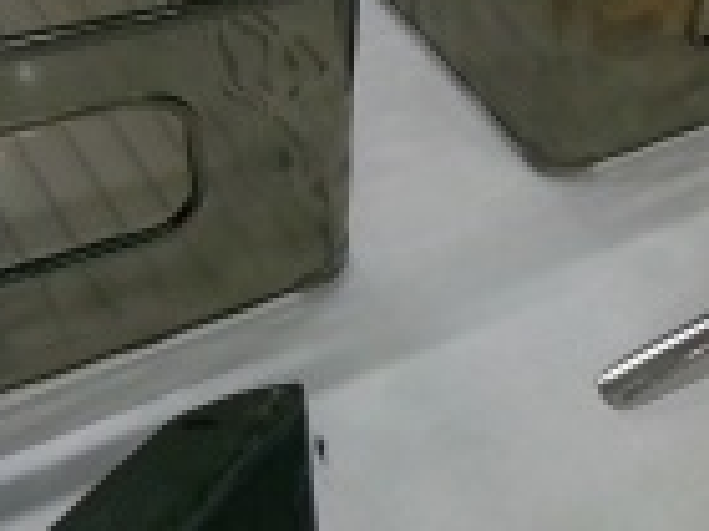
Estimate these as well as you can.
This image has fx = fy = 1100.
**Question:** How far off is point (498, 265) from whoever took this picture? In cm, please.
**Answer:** Roughly 25.4 cm from the viewpoint.

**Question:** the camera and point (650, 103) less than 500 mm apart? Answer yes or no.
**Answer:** yes

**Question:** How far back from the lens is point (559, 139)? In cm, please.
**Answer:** Somewhere near 26.5 cm.

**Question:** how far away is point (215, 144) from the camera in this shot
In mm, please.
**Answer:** Looks like 204 mm.

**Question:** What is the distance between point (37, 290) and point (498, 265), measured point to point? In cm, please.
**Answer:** 9.7 cm or so.

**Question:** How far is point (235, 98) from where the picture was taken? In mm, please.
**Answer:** Estimated at 200 mm.

